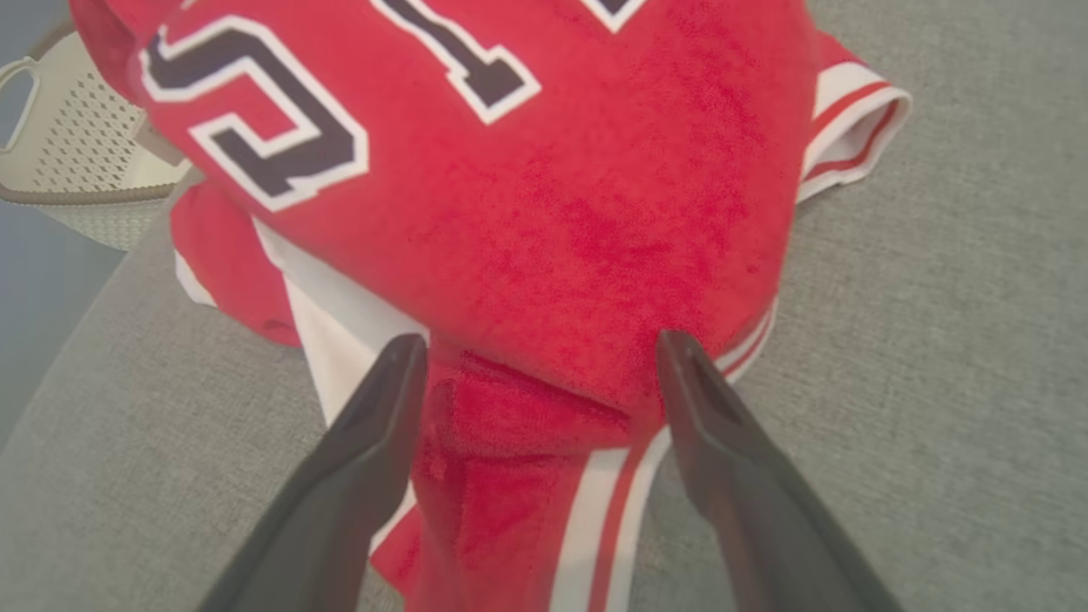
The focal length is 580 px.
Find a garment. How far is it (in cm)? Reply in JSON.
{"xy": [473, 58], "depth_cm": 9.6}
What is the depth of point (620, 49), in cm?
10.2
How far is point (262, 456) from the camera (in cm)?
15.5
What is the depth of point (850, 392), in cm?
14.6
